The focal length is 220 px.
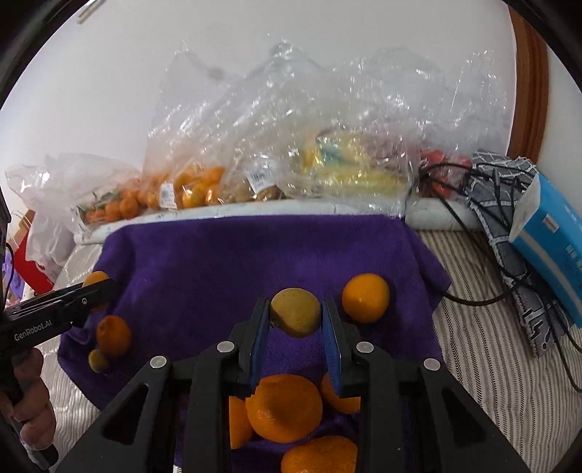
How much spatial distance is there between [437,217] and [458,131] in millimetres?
164

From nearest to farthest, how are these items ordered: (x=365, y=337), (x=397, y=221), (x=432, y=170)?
(x=365, y=337) < (x=397, y=221) < (x=432, y=170)

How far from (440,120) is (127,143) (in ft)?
1.756

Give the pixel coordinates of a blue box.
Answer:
[553, 232]

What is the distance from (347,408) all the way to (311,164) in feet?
0.698

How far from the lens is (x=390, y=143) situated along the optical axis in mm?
180

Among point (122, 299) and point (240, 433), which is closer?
point (240, 433)

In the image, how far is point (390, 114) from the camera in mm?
198

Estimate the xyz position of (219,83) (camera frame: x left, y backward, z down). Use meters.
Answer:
(0.102, -0.226, -0.218)

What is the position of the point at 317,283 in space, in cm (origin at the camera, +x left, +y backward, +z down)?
(-1.7, -18.1, 3.0)

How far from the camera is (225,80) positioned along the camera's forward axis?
0.744ft

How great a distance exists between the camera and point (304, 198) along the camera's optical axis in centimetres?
21.5

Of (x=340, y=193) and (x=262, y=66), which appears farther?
(x=262, y=66)

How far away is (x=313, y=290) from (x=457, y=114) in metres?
0.304

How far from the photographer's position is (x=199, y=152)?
27.8 cm

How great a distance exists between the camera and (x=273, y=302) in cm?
11.5

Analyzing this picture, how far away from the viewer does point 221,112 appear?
0.253 meters

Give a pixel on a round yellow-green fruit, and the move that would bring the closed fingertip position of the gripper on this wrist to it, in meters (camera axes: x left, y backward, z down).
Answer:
[295,311], offset (0.001, 0.020, -0.004)

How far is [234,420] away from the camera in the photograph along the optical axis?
0.095 m
